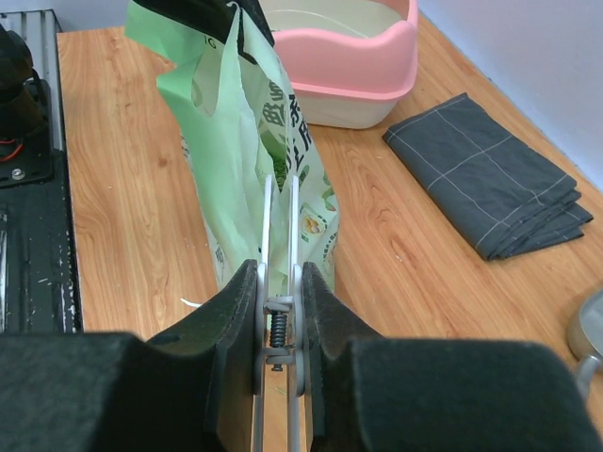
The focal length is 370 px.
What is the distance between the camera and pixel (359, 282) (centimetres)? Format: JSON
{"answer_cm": 42.1}
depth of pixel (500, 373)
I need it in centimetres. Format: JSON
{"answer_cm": 3.2}
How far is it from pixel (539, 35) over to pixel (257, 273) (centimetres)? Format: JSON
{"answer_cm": 69.3}
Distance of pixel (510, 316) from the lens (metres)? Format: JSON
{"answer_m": 0.416}
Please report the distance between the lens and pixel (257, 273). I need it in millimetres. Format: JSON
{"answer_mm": 130}
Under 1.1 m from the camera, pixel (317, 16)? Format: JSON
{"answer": true}
